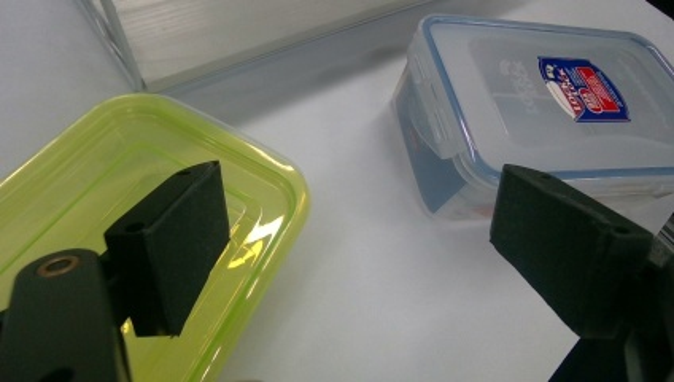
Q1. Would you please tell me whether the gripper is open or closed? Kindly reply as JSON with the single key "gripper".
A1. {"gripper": "open"}

Q2. Which lies at the greater depth: pixel (603, 116) or the green container at (116, 158)?
A2. pixel (603, 116)

Q3. How far does pixel (639, 83) sit from the green container at (116, 158) (centimeters)?
A3. 31.0 centimeters

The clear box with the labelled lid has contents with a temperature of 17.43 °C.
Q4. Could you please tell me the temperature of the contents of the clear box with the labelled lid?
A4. 17.43 °C

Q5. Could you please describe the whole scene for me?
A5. A black two-fingered gripper reaches in over a white surface. A translucent yellow-green plastic container or lid lies on the left, and a clear plastic box with a blue-edged lid and a blue and red label sits at the upper right. Part of another clear, straight-edged object is visible at the top.

